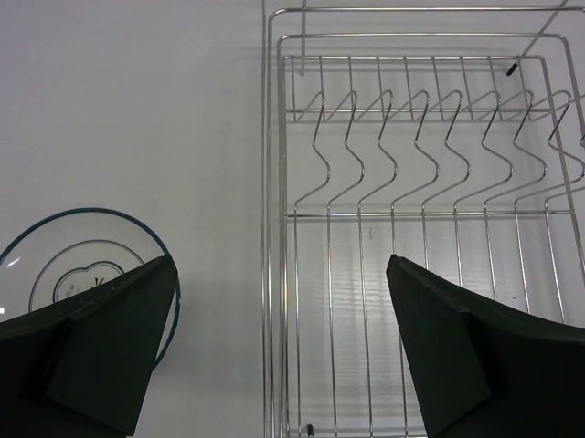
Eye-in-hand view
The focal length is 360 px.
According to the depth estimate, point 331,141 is 38 centimetres from the camera.
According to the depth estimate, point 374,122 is 39 centimetres from the camera.
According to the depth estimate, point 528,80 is 40 centimetres from the camera.
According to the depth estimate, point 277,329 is 34 centimetres from the camera.
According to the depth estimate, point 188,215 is 36 centimetres from the camera.
